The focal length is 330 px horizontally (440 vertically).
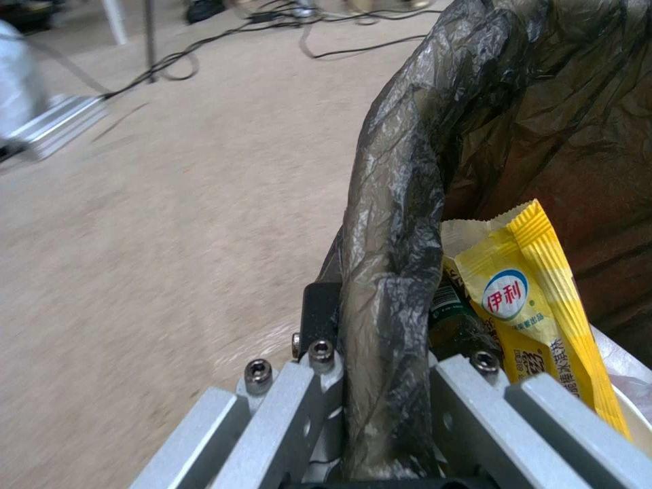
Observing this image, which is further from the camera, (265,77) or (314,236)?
(265,77)

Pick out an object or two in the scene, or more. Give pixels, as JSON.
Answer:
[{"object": "dark bottle", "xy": [454, 329]}, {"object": "yellow wrapper", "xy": [536, 305]}]

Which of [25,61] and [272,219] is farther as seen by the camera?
[25,61]

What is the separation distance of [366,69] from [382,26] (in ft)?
1.33

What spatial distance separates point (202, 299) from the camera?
1.877 ft

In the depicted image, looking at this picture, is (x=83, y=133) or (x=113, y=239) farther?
(x=83, y=133)

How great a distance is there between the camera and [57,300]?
1.970 ft

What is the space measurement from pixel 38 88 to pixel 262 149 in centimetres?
81.3

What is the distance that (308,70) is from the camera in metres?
1.19

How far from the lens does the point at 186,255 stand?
64.3 cm

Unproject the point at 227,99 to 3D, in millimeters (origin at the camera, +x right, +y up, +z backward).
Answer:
(-324, 366, -1094)

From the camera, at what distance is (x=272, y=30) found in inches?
60.86

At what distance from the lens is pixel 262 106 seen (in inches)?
41.00

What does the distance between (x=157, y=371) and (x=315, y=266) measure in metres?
0.28

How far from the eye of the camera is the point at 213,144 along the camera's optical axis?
916 millimetres

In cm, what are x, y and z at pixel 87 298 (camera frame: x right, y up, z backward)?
(-43.3, -7.1, -59.7)

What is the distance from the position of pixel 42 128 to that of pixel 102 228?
48.5 cm

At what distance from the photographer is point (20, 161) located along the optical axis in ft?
3.09
